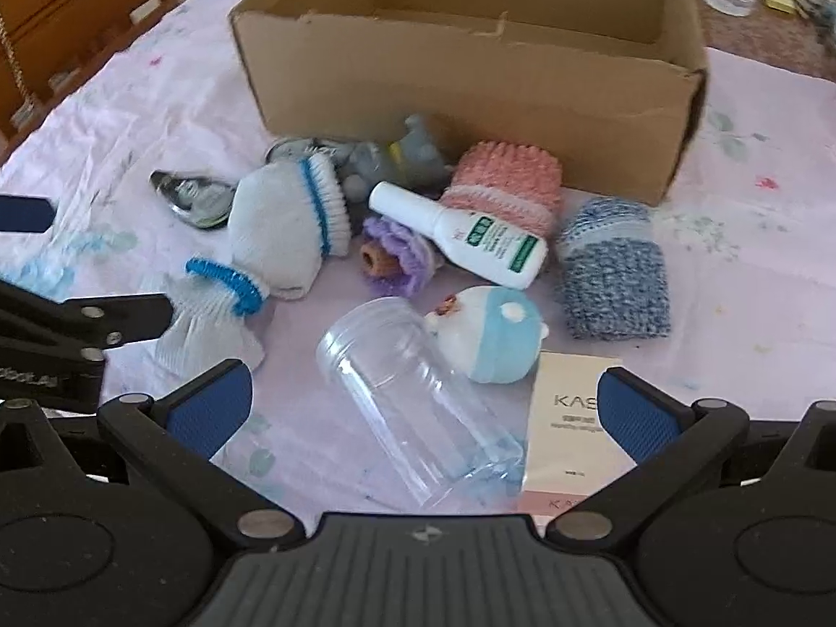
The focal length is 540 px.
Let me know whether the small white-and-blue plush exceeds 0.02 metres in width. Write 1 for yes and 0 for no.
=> 1
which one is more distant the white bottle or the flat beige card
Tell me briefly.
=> the white bottle
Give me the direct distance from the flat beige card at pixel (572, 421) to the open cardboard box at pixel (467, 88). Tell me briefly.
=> 0.186 metres
